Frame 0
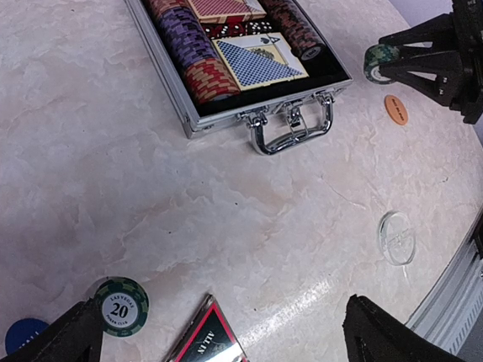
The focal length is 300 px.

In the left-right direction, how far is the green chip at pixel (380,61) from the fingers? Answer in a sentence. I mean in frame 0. It comes to 15.0 cm right.
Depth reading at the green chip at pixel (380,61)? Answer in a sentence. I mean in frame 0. I'd estimate 23.4 cm.
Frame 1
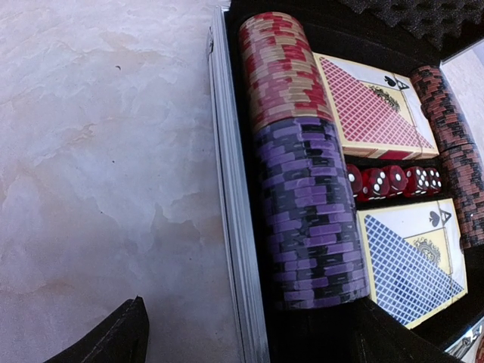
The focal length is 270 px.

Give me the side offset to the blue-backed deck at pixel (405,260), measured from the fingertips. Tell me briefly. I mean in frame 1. 8.0 cm right or so.
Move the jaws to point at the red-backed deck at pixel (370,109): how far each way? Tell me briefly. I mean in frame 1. Just 7.3 cm right and 6.3 cm up.
